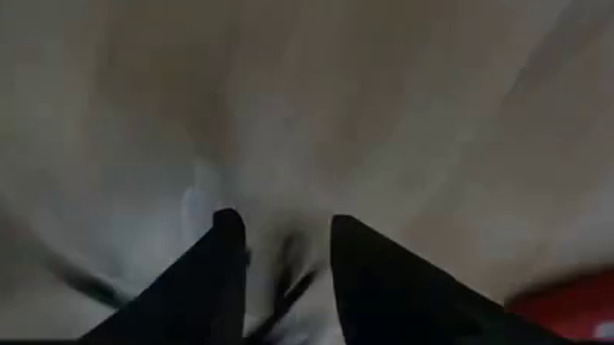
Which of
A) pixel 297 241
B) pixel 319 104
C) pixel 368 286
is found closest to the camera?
pixel 368 286

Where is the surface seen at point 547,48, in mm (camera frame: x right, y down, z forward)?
(53, -28, 117)

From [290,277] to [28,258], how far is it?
0.235ft

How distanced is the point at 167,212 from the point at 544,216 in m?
0.105

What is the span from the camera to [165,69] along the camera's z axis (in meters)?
0.100

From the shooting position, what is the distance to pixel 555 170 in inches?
5.50

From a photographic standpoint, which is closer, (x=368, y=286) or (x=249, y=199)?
(x=368, y=286)

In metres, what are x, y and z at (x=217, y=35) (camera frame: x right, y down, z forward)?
(-0.018, -0.028, 0.098)

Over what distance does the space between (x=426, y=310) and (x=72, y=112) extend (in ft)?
0.262

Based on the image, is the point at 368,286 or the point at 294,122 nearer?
the point at 368,286

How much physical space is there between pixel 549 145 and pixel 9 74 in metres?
0.129

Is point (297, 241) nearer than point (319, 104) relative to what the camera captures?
No

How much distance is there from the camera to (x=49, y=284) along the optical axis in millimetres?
128

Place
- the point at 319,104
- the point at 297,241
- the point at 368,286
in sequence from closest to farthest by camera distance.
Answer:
the point at 368,286 → the point at 319,104 → the point at 297,241

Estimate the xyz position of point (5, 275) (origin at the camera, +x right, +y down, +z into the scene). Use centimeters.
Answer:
(-8.0, 2.8, 12.3)

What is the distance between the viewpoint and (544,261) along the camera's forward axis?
16.1cm

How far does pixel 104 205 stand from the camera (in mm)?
116

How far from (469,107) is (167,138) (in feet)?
0.234

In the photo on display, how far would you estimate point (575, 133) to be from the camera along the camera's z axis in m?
0.134

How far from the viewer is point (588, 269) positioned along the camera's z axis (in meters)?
0.167

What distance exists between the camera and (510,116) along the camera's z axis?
12.6 centimetres

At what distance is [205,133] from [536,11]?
76 millimetres

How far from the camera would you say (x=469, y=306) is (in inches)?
2.77
